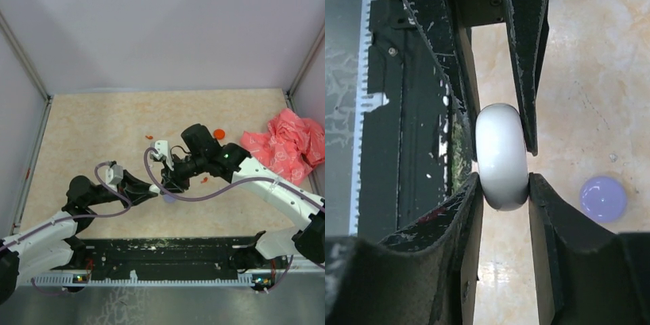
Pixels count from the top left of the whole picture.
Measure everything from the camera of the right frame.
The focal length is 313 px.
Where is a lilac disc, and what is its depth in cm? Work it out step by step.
Position in the image: (603, 198)
Opposite edges: (579, 199), (626, 199)
Size in the image = 626 - 579 = 47 px
Real size ≈ 4.8 cm
Distance = focal length · real size / size in the image = 313 · 4.8 / 47 = 32.0 cm
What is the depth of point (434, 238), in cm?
7.4
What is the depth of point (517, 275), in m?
0.350
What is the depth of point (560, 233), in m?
0.079
